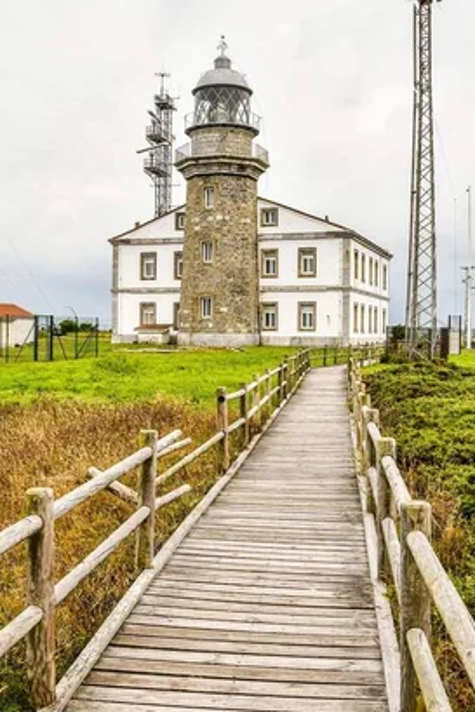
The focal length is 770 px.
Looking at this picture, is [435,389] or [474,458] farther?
[435,389]

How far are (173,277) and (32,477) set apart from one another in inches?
1436

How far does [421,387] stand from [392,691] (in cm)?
1213

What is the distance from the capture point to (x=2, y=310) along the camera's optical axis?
58.6 m

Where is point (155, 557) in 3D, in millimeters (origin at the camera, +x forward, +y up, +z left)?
(6569, -1713, 696)

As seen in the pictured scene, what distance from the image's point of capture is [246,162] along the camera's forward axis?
35.5 meters

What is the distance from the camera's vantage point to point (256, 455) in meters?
12.0

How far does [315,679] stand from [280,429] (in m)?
10.2

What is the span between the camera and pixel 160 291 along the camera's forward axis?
4561 cm

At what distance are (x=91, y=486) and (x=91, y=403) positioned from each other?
434 inches

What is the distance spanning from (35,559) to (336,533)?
4.39m

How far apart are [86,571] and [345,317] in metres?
38.4

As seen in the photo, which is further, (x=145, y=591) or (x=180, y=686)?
(x=145, y=591)

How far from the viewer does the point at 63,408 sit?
585 inches

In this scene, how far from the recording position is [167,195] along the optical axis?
5486cm

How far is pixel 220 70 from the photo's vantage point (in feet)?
117

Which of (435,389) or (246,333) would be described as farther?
(246,333)

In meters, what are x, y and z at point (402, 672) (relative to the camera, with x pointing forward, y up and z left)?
(3.88, -1.57, -0.82)

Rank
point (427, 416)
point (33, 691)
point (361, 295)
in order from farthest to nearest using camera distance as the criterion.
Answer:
point (361, 295), point (427, 416), point (33, 691)

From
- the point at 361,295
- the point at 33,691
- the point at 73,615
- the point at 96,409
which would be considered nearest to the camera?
the point at 33,691

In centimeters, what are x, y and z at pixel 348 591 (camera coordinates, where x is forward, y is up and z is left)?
(598, -180, -85)

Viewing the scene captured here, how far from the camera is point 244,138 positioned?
35636 millimetres

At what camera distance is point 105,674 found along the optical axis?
4460 mm
